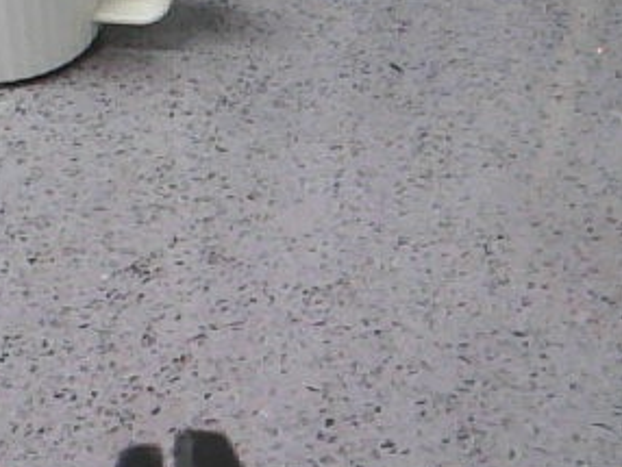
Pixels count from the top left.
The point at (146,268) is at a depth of 293 millimeters.
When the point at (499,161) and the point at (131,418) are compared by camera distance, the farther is the point at (499,161).
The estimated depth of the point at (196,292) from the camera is 288 millimeters.
